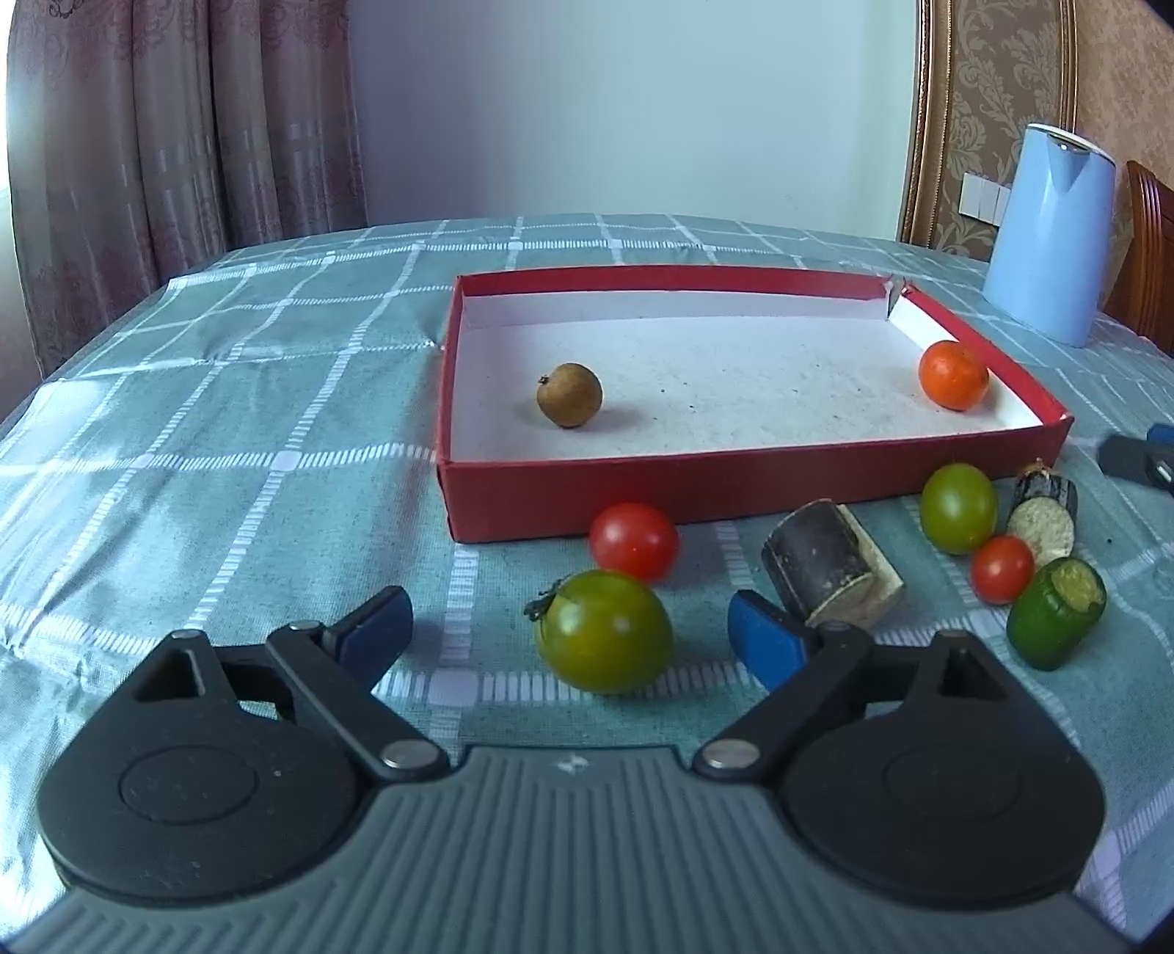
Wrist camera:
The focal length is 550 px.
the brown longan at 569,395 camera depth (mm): 222
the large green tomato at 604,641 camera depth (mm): 126
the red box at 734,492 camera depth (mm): 181
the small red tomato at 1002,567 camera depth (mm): 146
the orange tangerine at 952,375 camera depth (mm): 246
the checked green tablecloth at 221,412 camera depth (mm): 251
